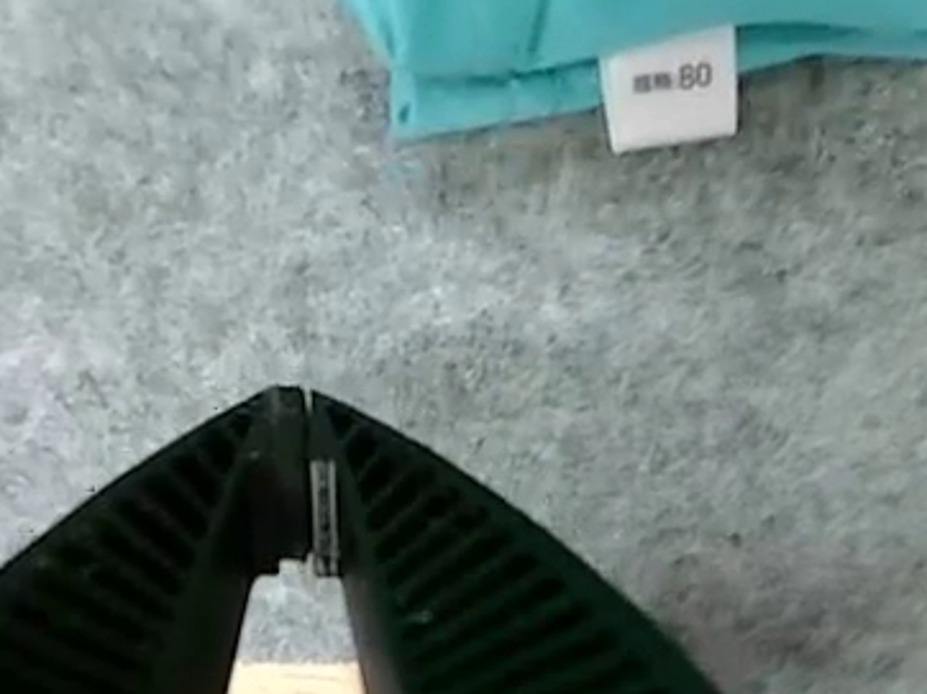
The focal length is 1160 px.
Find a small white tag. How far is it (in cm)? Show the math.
Pixel: (669, 90)
Endpoints: (606, 99), (735, 80)
Apparent size = √((735 − 606)² + (99 − 80)²) = 130 px
Actual size ≈ 1.5 cm
Depth = focal length × actual size ÷ apparent size = 1160 × 1.5 ÷ 130 = 13.4 cm
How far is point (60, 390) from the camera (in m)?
0.168
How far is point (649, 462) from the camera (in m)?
0.177
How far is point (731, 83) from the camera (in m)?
0.139
